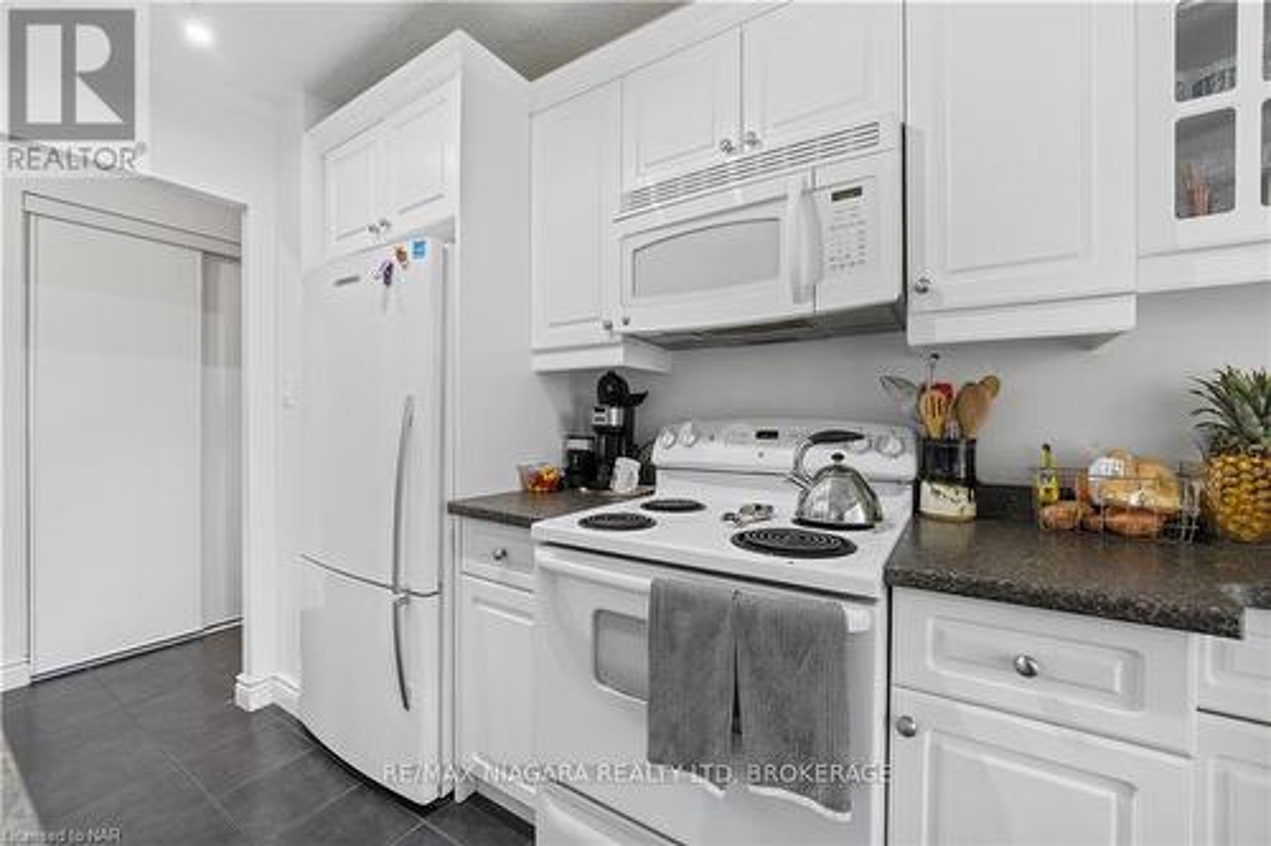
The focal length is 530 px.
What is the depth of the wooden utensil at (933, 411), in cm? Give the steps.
Edges: (938, 384), (933, 439)
True size ≈ 14.3 cm
Apparent size = √((938 - 933)² + (439 - 384)²) = 55 px
Distance = focal length × true size / apparent size = 530 × 14.3 / 55 = 137.8 cm
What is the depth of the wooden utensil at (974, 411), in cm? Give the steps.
Edges: (989, 376), (962, 437)
True size ≈ 17.7 cm
Apparent size = √((989 - 962)² + (437 - 376)²) = 67 px
Distance = focal length × true size / apparent size = 530 × 17.7 / 67 = 140.0 cm
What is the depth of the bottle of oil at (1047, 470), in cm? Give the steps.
Edges: (1041, 444), (1050, 504)
True size ≈ 14.7 cm
Apparent size = √((1050 - 1041)² + (504 - 444)²) = 61 px
Distance = focal length × true size / apparent size = 530 × 14.7 / 61 = 127.7 cm
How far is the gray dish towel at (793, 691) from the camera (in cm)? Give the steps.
Edges: (803, 595), (807, 804)
True size ≈ 35.9 cm
Apparent size = √((807 - 803)² + (804 - 595)²) = 209 px
Distance = focal length × true size / apparent size = 530 × 35.9 / 209 = 91.0 cm
